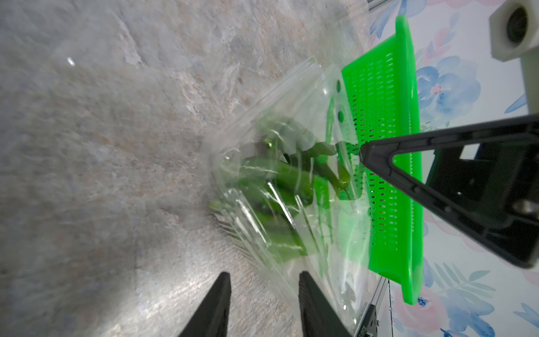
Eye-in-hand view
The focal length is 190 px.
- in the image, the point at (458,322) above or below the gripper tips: Below
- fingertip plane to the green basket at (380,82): 21.7 cm
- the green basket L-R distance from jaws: Right by 15.7 cm
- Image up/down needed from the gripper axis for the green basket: Up
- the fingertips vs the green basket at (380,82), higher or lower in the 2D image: Lower
